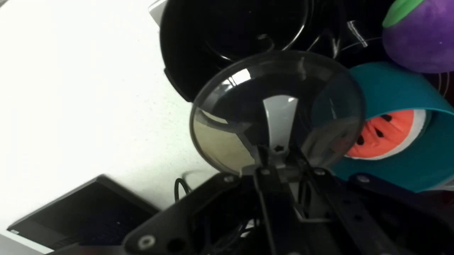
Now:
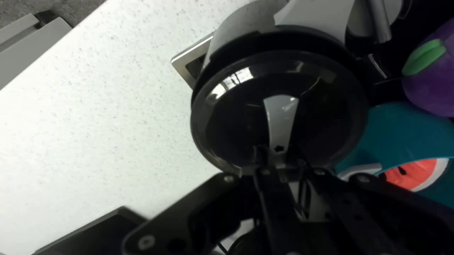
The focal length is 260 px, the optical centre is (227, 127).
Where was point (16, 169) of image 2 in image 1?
out of view
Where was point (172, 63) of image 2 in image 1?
[149, 12]
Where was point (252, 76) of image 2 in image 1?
moved
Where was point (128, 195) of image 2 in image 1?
[107, 162]
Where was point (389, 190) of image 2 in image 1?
on the gripper
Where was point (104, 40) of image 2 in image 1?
out of view
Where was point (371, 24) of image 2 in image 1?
out of view
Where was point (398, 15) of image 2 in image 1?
out of view
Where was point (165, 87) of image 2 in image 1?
[144, 40]
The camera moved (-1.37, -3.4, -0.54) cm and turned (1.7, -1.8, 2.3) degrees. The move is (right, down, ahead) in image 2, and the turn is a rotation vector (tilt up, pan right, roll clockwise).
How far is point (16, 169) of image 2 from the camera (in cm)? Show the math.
Same point in image 1: out of view, so can't triangulate
Depth by eye: about 39.4 cm
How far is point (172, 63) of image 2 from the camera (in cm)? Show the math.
Same point in image 1: (149, 12)
Lens distortion: small
With the camera's turn undone = (149, 12) rotated by (-1.7, 1.8, -2.3) degrees = (154, 25)
Parallax in y = 25 - 63 = -38 px
Pixels from centre = 25 - 127 = -102 px
Depth = (focal length * move down - pixels from centre * move ahead) / parallax = (260 * (-3.4) - (-102) * (-0.54)) / (-38) = (-884 - 55.08) / (-38) = -939.08 / (-38) = 24.7 cm
